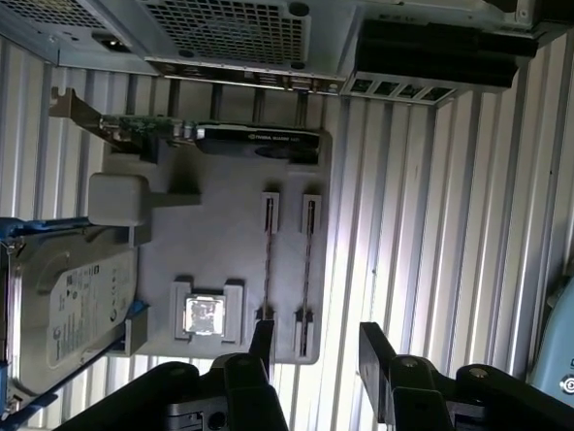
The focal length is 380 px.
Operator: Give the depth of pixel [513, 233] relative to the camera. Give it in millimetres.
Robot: About 353 mm
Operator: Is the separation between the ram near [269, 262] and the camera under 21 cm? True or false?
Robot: False
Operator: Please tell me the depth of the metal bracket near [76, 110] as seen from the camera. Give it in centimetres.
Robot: About 23.4 cm
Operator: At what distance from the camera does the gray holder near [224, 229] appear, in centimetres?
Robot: About 34.7 cm
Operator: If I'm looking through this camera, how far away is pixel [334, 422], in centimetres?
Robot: About 36.6 cm
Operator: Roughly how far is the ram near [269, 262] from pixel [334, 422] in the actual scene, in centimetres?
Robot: About 16.9 cm
